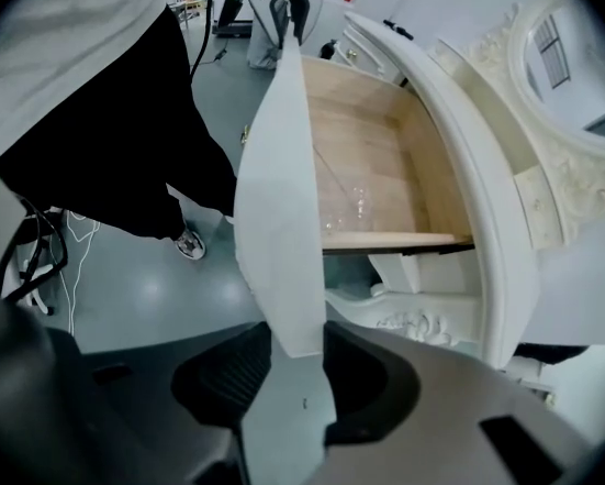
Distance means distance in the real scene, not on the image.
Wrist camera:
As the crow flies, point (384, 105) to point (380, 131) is 68 millimetres.
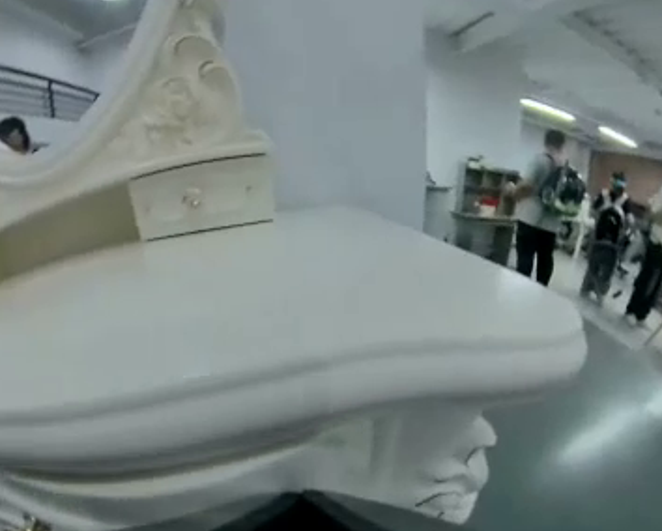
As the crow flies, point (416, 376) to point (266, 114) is 473 millimetres.
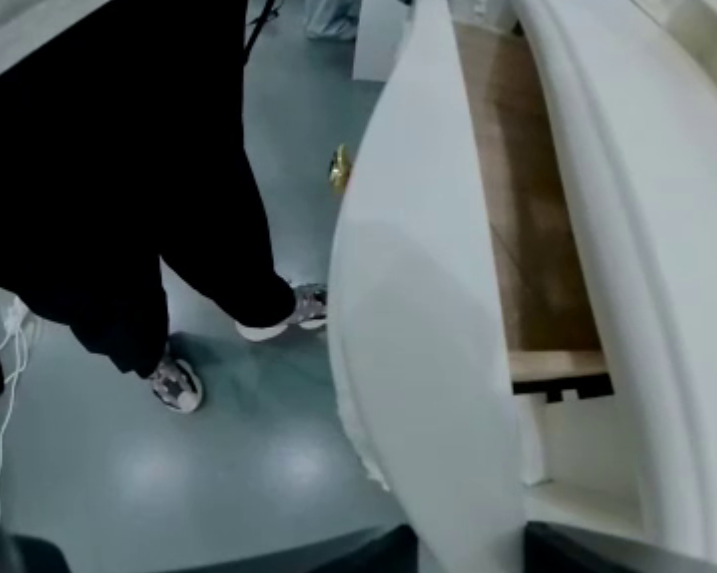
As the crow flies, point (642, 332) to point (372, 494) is 802 millimetres.
